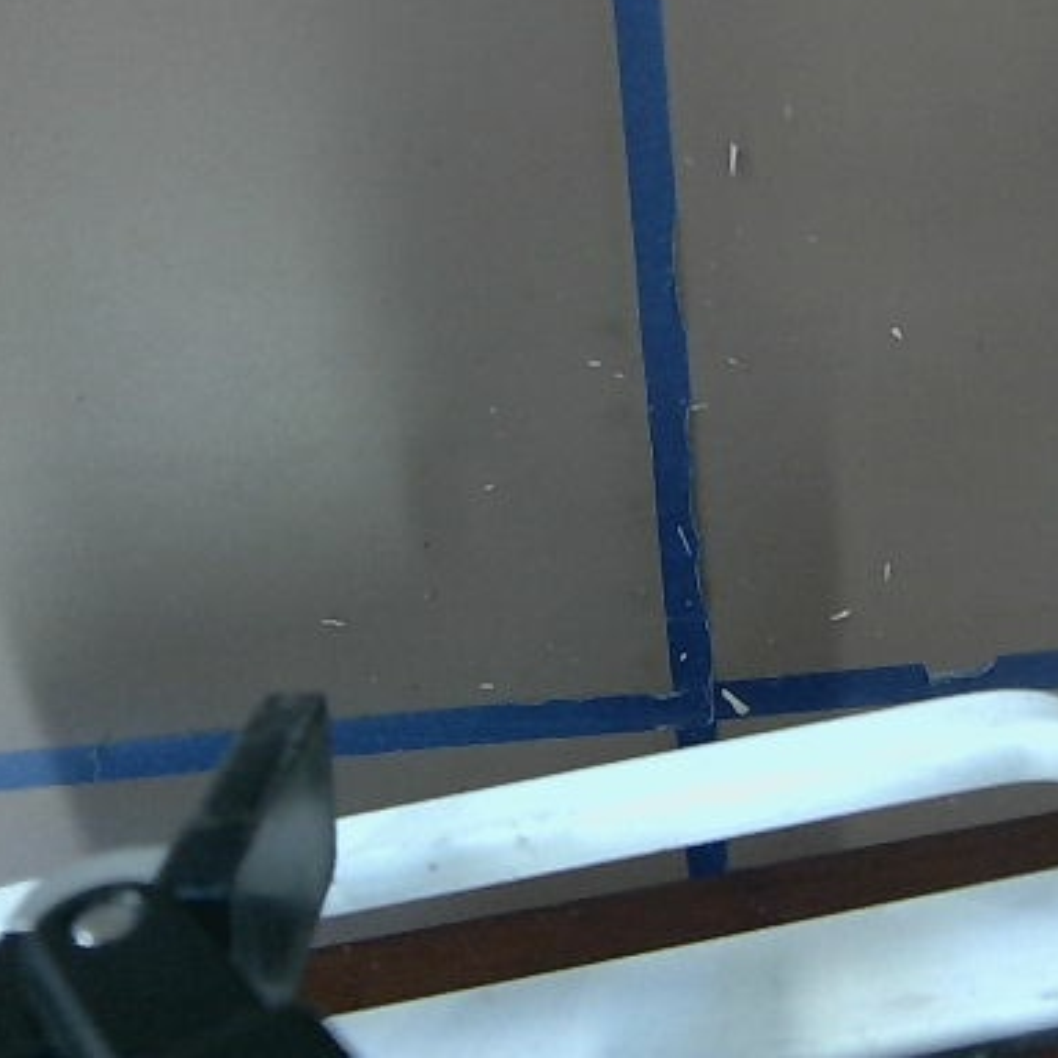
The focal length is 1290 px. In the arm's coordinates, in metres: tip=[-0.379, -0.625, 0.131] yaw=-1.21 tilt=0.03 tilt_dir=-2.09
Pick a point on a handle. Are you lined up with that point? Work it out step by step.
Handle: at (629, 811)
Where the gripper would land: (675, 433)
Error right in the image ≈ -0.011 m
Error up in the image ≈ -0.020 m
Image right, in the arm's axes = (cos(yaw), sin(yaw)) = (cos(-1.21), sin(-1.21)) = (0.353, -0.936)
Image up, in the arm's axes = (-sin(yaw), cos(yaw)) = (0.936, 0.353)
Move = error right * image right + error up * image up = -0.011 * (0.353, -0.936) + (-0.020) * (0.936, 0.353) = (-0.023, 0.003) m
New position = tip + move = (-0.379, -0.625) + (-0.023, 0.003) = (-0.402, -0.622) m
Distance to move = sqrt((-0.023)^2 + 0.003^2) = 0.023 m
Lined up (within 0.02 m)? 0.023 >= 0.02, so no
